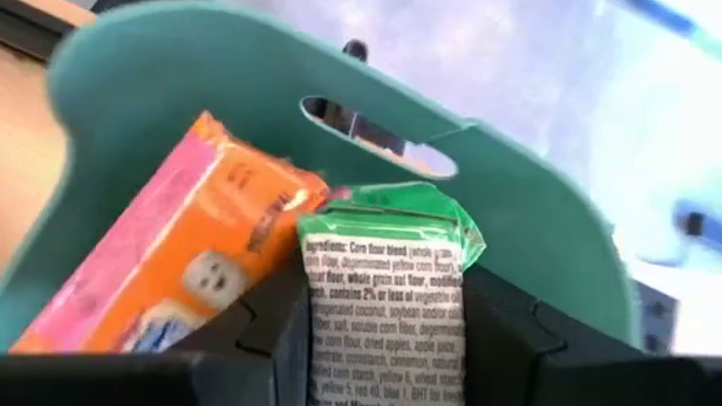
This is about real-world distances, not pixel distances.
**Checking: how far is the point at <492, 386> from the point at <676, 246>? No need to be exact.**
170 centimetres

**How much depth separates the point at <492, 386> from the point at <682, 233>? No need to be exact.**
141 centimetres

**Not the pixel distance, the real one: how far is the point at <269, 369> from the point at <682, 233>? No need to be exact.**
177 centimetres

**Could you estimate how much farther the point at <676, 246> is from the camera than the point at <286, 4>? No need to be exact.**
32 centimetres

